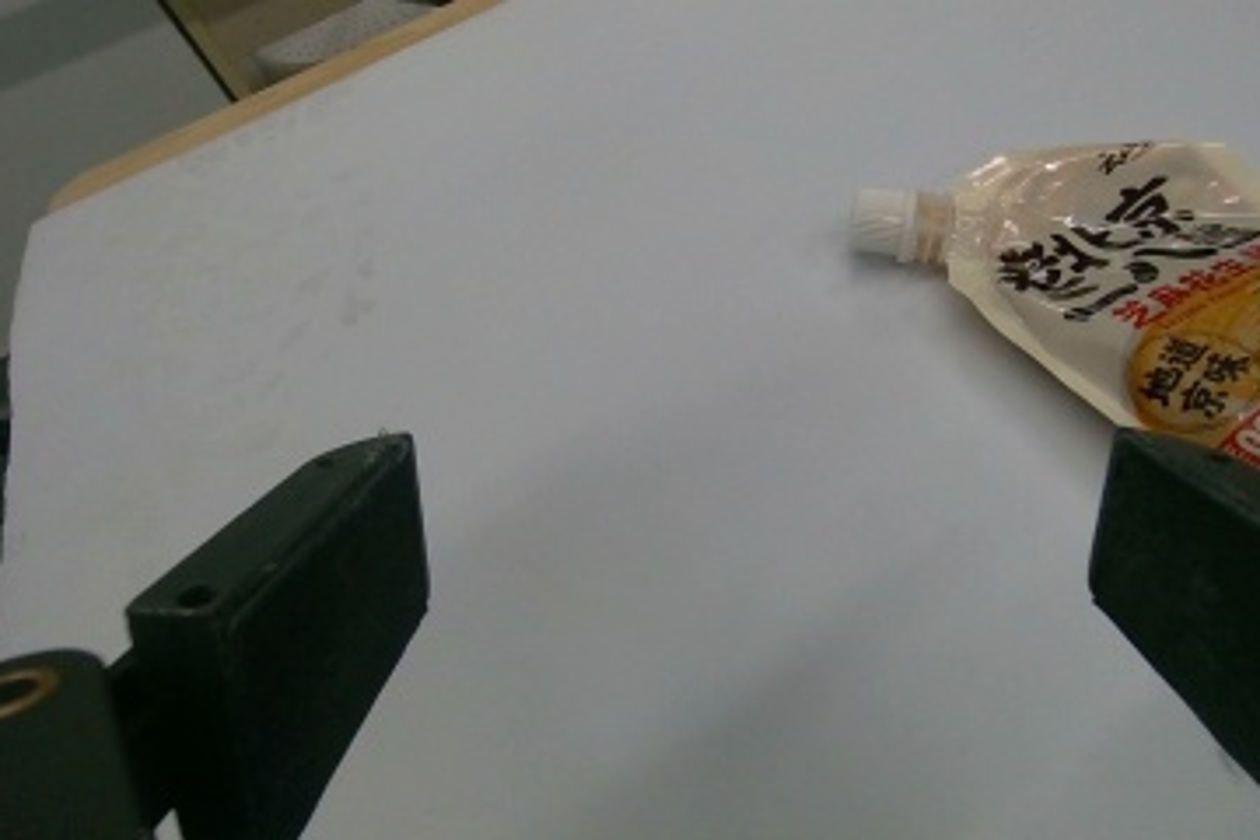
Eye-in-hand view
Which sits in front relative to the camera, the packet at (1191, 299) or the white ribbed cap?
The packet is closest.

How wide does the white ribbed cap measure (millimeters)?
I'd put it at 17mm.

